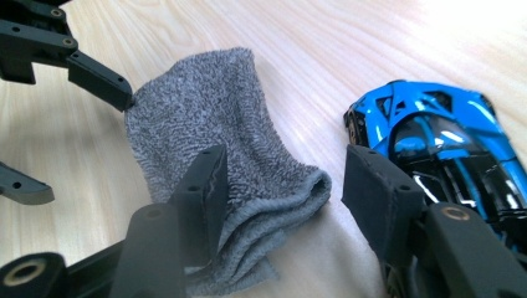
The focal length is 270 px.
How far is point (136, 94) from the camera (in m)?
0.173
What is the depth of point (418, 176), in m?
0.114
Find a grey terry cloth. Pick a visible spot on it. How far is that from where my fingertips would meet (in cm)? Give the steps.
Where the fingertips would meet: at (284, 164), depth ≈ 11.2 cm
Grey terry cloth: at (198, 109), depth ≈ 15.3 cm
Forward = object depth - fingertip depth = 15.3 - 11.2 = 4.1 cm
Right of the fingertips ≈ -4.6 cm
Down from the fingertips ≈ -2.8 cm
Total distance = √(forward² + right² + down²) = √(4.1² + (-4.6)² + (-2.8)²) = 6.8 cm
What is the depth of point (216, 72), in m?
0.168
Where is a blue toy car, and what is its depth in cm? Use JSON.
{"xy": [425, 122], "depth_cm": 13.4}
